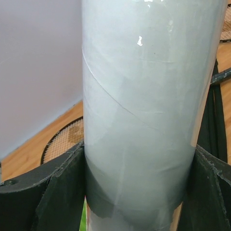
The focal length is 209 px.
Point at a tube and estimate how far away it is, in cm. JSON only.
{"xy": [148, 96], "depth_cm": 8.0}
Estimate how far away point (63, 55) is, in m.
0.658
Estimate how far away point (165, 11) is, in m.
0.071
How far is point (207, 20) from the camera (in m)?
0.076
